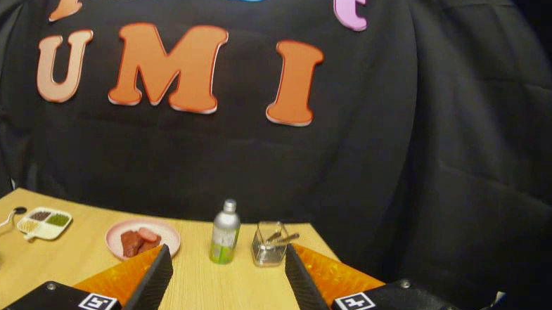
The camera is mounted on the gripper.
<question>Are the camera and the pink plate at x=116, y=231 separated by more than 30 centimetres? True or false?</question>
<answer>true</answer>
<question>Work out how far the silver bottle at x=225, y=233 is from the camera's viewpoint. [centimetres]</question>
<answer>It's roughly 46.2 centimetres from the lens.</answer>
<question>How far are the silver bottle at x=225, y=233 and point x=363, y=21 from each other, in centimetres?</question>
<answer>~97.4 centimetres</answer>
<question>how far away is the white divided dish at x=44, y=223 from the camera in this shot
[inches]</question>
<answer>13.9 inches from the camera.</answer>
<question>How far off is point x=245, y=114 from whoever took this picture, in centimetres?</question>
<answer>I'd say 70.4 centimetres.</answer>
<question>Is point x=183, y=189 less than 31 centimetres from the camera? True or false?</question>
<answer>false</answer>
